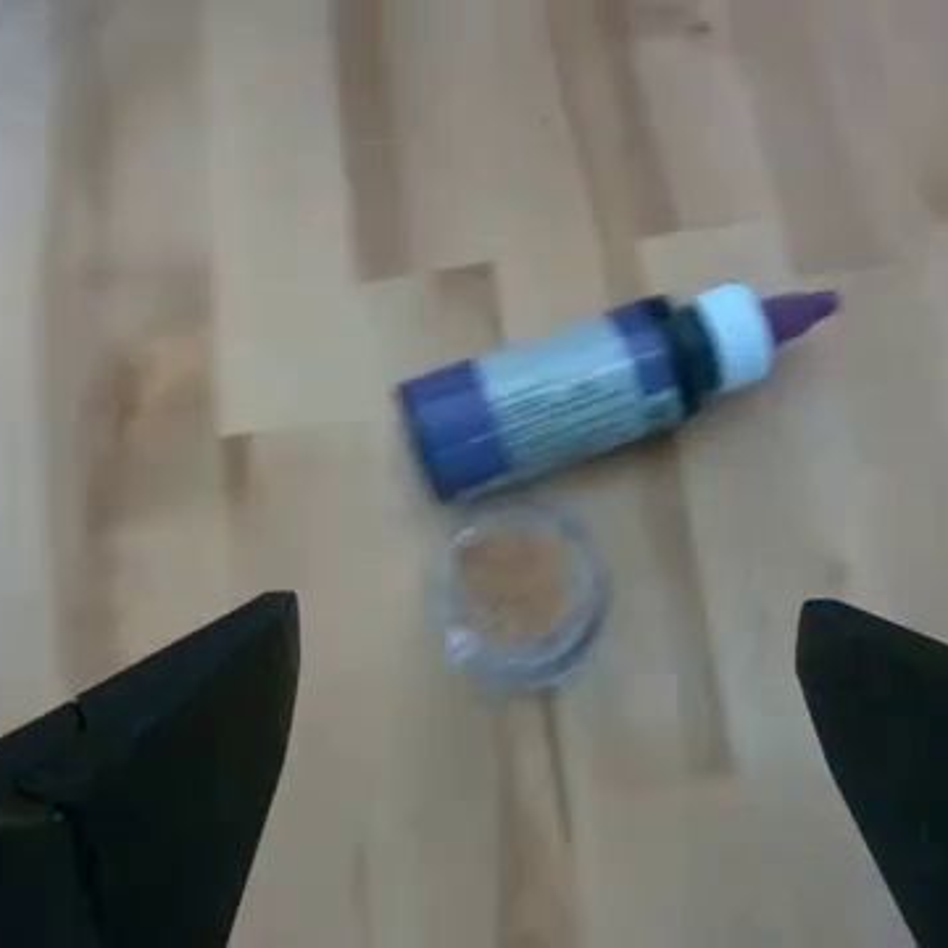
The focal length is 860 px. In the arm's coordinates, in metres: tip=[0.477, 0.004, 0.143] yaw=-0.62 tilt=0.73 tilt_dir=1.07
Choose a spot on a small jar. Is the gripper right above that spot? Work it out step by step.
Small jar: at (522, 591)
Going straight down, the gripper lands at: (566, 728)
Error right in the picture ~ -0.007 m
Error up in the picture ~ 0.021 m
Picture right, in the arm's axes = (cos(yaw), sin(yaw)) = (cos(-0.62), sin(-0.62)) = (0.814, -0.581)
Picture up, in the arm's axes = (-sin(yaw), cos(yaw)) = (0.581, 0.814)
Move = error right * picture right + error up * picture up = -0.007 * (0.814, -0.581) + 0.021 * (0.581, 0.814) = (0.007, 0.021) m
New position = tip + move = (0.477, 0.004) + (0.007, 0.021) = (0.484, 0.025) m
Distance to move = sqrt(0.007**2 + 0.021**2) = 0.022 m
Lined up (within 0.02 m)? 0.022 >= 0.02, so no
